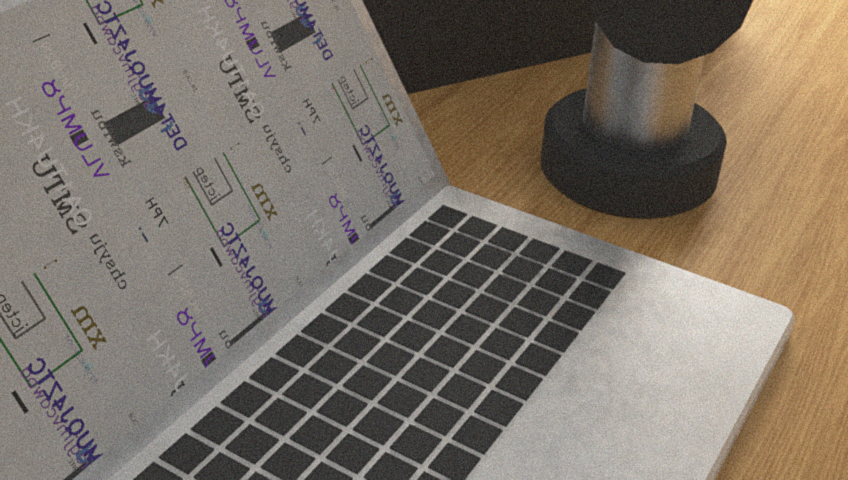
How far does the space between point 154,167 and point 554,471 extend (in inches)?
8.50

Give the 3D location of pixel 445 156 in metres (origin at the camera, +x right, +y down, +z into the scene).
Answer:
(0.014, -0.052, 0.647)

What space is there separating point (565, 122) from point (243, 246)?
0.745 ft

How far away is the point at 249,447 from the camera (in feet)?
1.41

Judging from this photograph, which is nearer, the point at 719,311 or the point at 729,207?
the point at 719,311

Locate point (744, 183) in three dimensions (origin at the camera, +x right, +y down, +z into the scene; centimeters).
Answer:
(19.6, -3.5, 63.1)

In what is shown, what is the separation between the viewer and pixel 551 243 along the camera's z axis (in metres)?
0.55

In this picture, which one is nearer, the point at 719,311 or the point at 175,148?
the point at 175,148

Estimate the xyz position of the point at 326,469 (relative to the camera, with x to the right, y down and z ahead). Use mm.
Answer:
(-40, 94, 420)

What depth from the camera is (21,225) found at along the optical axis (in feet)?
1.32

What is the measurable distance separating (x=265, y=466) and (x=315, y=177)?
0.16m

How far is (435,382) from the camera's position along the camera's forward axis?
463mm

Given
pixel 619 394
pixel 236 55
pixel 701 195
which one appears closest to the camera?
pixel 619 394

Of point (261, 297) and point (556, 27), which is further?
point (556, 27)

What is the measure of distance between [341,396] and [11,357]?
5.43 inches

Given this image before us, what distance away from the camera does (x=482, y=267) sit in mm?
533

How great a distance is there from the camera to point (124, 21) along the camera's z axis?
452 mm

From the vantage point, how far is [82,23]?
1.434 feet

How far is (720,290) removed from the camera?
52.5 cm

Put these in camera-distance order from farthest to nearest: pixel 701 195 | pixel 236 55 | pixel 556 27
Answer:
pixel 556 27 > pixel 701 195 > pixel 236 55

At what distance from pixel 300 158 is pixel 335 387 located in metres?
0.12

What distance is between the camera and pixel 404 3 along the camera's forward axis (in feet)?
2.20

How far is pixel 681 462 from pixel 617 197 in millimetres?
195
